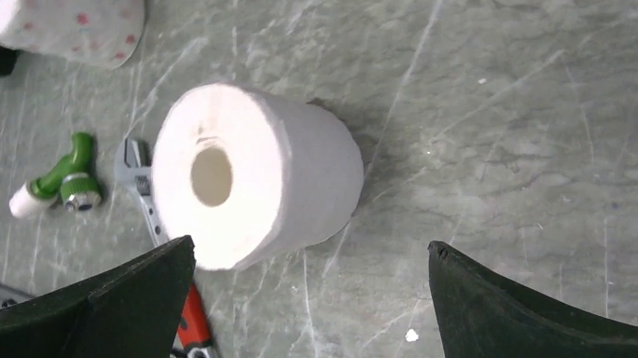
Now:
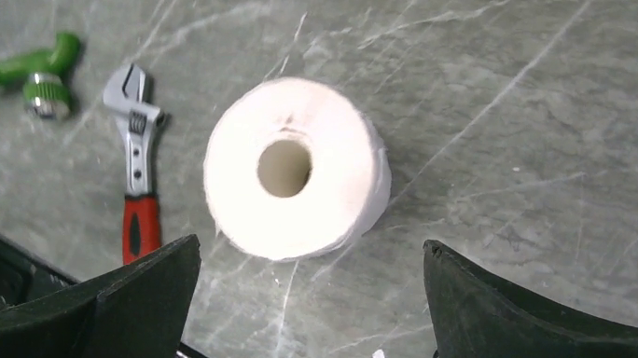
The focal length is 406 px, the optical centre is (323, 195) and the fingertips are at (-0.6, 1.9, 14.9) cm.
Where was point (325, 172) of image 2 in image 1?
[243, 166]
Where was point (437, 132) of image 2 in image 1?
[387, 80]
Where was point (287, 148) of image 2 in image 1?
[211, 157]
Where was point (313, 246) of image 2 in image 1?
[255, 242]
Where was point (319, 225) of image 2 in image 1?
[253, 219]
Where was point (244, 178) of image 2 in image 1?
[186, 199]
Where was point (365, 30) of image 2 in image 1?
[287, 14]
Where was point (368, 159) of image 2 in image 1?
[273, 137]
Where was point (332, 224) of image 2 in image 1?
[262, 214]
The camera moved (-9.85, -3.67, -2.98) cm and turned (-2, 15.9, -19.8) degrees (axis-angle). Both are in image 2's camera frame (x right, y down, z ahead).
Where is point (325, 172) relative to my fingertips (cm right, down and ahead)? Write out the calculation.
Same point in image 1: (243, 166)
Lens distortion: small
With the camera's turn undone = (243, 166) rotated by (2, -15.9, 19.8) degrees = (137, 100)
Disparity in x = 137 - 325 = -188 px
Pixels from centre = 137 - 323 = -186 px
Depth = (focal length * move right - pixels from centre * move ahead) / disparity = (406 * (-9.85) - (-186) * (-2.98)) / (-188) = (-3999.1 - 554.28) / (-188) = -4553.38 / (-188) = 24.2 cm
Right of the camera = (x - centre x) * depth / focal length = (325 - 323) * 24.2 / 406 = 0.1 cm
Down from the camera = (y - centre y) * depth / focal length = (172 - 195) * 24.2 / 406 = -1.4 cm
Offset = (right, down, depth) - fingertips = (0.1, -1.4, 24.2) - (-0.6, 1.9, 14.9) = (0.7, -3.3, 9.3) cm
Between the fingers? no
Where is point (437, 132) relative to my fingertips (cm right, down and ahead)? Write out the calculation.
Same point in image 1: (387, 80)
Lens distortion: small
With the camera's turn undone = (387, 80) rotated by (2, -15.9, 19.8) degrees = (313, 76)
Disparity in x = 313 - 437 = -124 px
Pixels from centre = 313 - 323 = -10 px
Depth = (focal length * move right - pixels from centre * move ahead) / disparity = (406 * (-9.85) - (-10) * (-2.98)) / (-124) = (-3999.1 - 29.8) / (-124) = -4028.9 / (-124) = 32.5 cm
Right of the camera = (x - centre x) * depth / focal length = (437 - 323) * 32.5 / 406 = 9.1 cm
Down from the camera = (y - centre y) * depth / focal length = (132 - 195) * 32.5 / 406 = -5.0 cm
Offset = (right, down, depth) - fingertips = (9.1, -5.0, 32.5) - (-0.6, 1.9, 14.9) = (9.7, -6.9, 17.6) cm
Between the fingers? no
